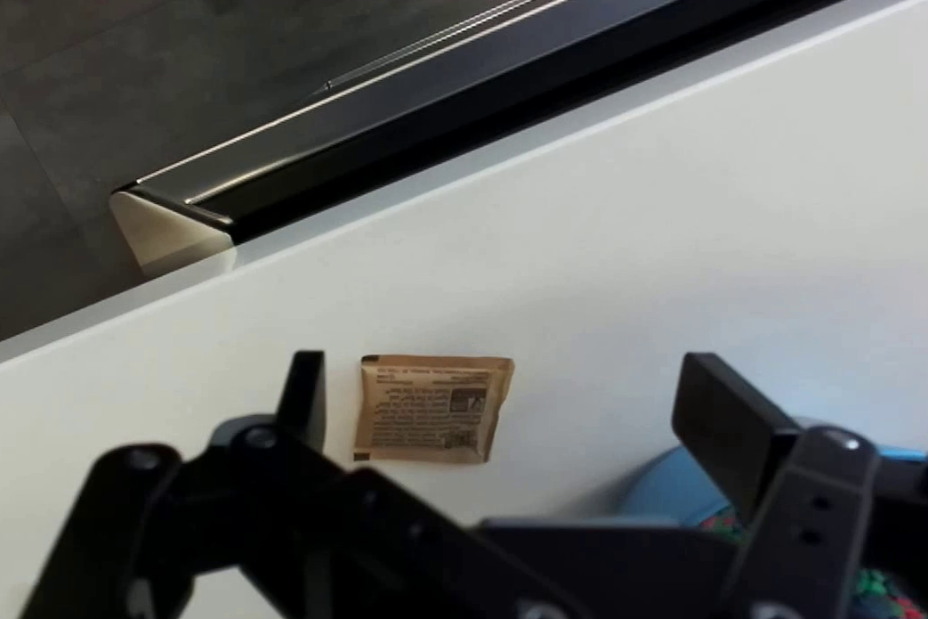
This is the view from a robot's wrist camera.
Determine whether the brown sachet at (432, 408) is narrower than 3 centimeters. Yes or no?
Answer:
No
